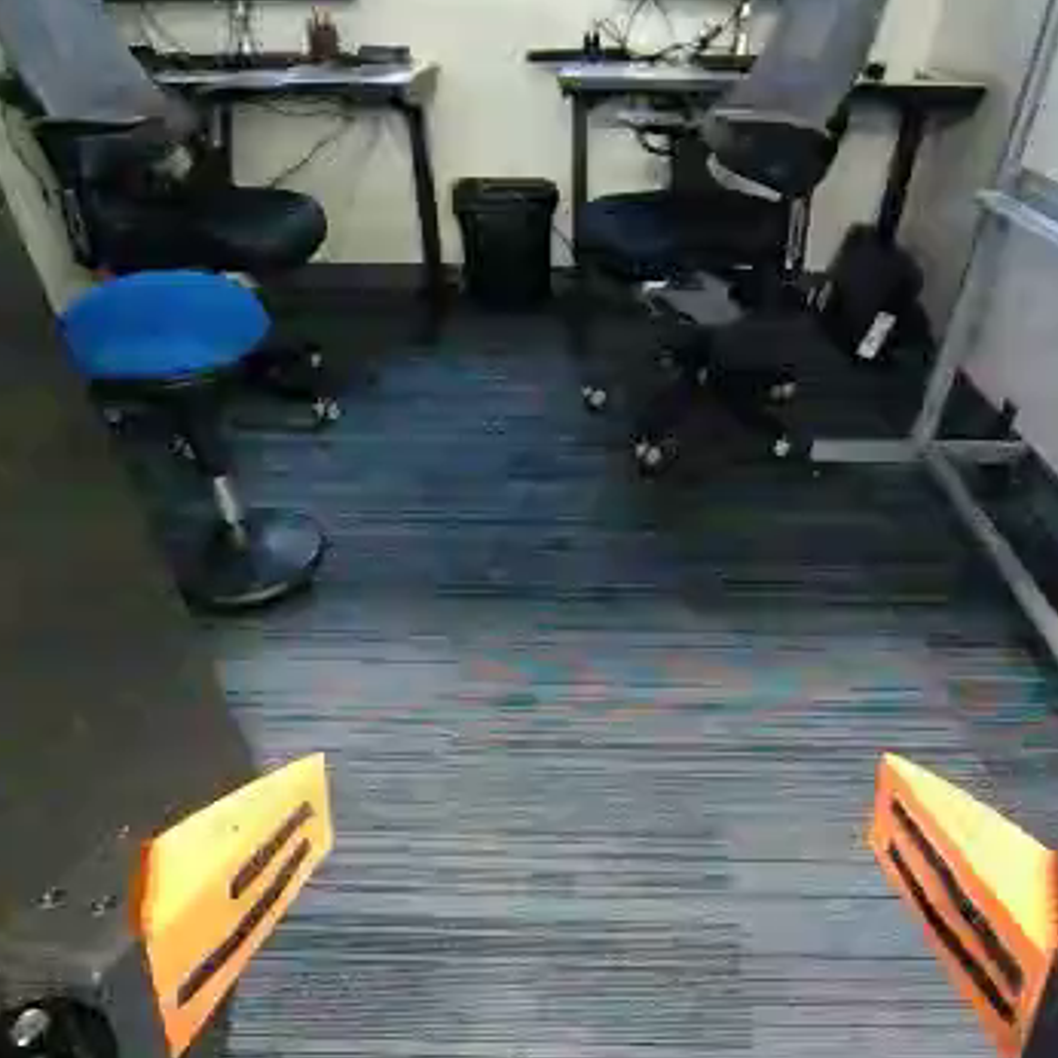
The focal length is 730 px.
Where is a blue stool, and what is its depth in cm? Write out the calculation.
Location: (160, 337)
Endpoints: (141, 274), (287, 590)
Size in pixels = √((287 − 141)² + (590 − 274)²) = 348 px
Actual size ≈ 58.7 cm
Distance = focal length × actual size ÷ size in pixels = 730 × 58.7 ÷ 348 = 123.1 cm
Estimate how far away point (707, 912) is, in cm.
100.8
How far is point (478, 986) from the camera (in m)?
0.93
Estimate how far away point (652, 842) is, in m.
1.09
